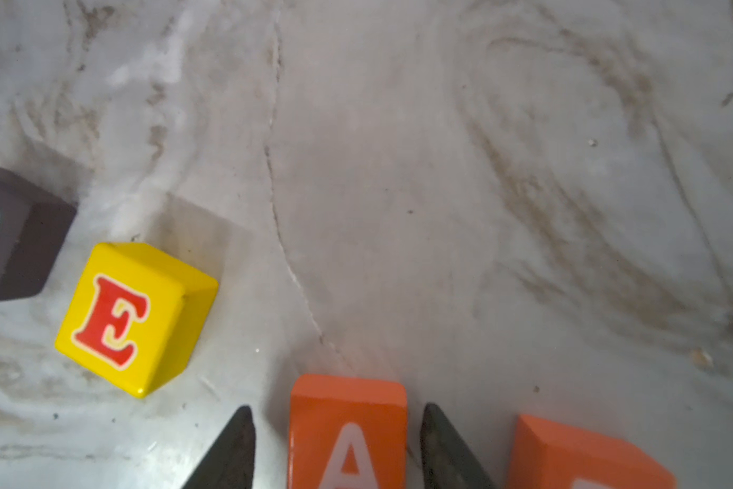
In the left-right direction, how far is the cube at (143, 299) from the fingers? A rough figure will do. left by 50 mm
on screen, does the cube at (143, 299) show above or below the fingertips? above
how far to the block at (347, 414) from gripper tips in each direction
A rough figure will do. right by 2 mm / up by 10 mm / back by 5 mm
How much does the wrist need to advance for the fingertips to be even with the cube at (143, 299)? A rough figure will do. 8 mm
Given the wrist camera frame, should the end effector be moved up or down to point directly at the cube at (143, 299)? up
